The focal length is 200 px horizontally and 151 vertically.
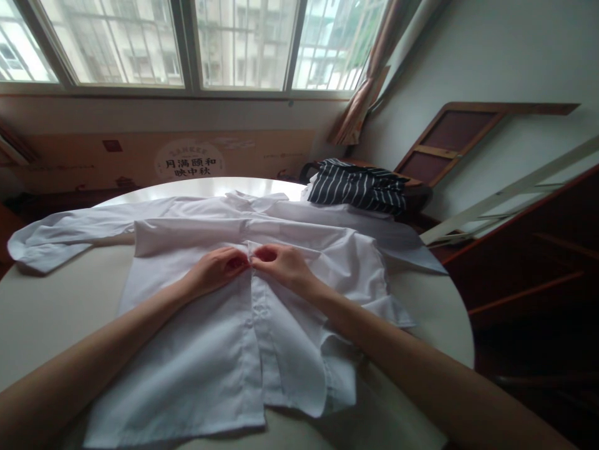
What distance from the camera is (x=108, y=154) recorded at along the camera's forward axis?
102.2 cm

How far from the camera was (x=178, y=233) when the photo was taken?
343 mm

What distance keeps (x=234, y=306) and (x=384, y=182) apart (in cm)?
46.6

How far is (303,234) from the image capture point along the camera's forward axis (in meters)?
0.386

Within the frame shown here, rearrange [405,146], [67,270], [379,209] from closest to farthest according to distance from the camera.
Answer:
[67,270], [379,209], [405,146]

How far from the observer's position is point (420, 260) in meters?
0.449

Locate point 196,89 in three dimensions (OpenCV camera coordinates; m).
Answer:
(-0.636, -1.140, 1.124)

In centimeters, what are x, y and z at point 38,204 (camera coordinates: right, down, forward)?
(-186.5, -20.1, 95.5)

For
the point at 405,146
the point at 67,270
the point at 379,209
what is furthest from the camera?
the point at 405,146

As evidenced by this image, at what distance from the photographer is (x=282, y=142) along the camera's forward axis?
165.7 centimetres

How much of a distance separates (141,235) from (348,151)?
2086 millimetres

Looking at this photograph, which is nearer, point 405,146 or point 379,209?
point 379,209

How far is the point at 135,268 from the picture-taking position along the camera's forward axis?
276mm

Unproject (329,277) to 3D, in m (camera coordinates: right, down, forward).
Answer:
(0.043, 0.111, 0.345)

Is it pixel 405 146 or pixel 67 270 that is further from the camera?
pixel 405 146

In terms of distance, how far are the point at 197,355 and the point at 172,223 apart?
0.278m

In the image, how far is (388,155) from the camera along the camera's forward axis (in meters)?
1.765

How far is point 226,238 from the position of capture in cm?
36.7

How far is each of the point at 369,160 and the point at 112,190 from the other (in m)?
2.116

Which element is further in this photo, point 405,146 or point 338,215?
point 405,146

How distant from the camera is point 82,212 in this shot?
0.354 metres

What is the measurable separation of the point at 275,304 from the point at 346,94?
1947mm

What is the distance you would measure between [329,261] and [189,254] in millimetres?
247
